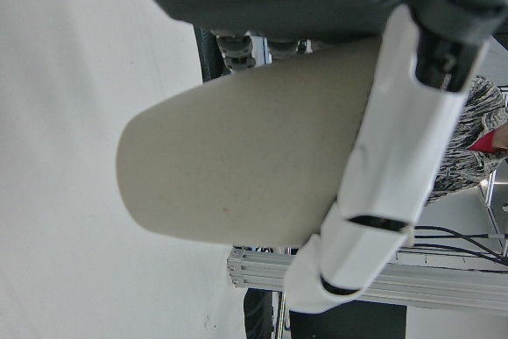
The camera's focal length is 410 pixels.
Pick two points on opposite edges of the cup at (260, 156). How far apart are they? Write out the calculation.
Actual size ≈ 5.5 cm
Edge pixels: (238, 73), (285, 246)
Apparent size = √((285 − 238)² + (246 − 73)²) = 179 px
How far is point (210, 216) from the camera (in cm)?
12.2
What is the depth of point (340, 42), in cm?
11.8
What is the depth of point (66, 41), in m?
0.338
